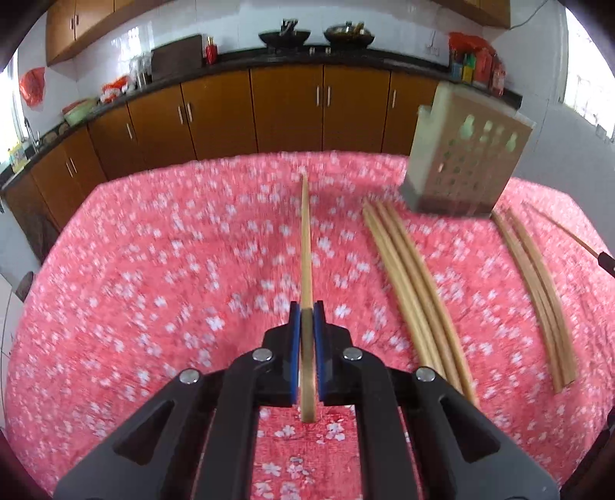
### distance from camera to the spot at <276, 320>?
15.4 cm

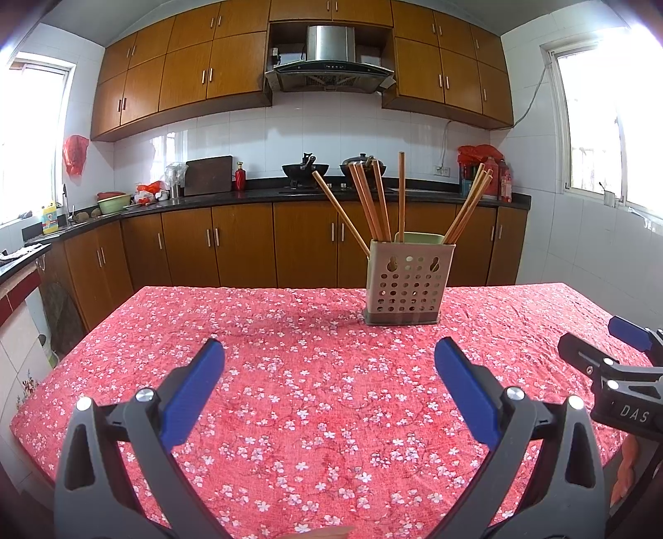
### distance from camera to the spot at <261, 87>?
127.6 cm

